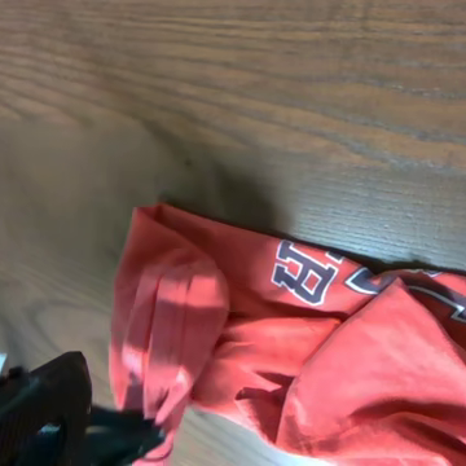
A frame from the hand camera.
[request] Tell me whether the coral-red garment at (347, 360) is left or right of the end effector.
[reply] Right
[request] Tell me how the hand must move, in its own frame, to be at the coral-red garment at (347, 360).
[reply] Right: 34 millimetres; down: 119 millimetres; forward: 142 millimetres
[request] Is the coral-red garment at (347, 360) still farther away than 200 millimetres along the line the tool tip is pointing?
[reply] No
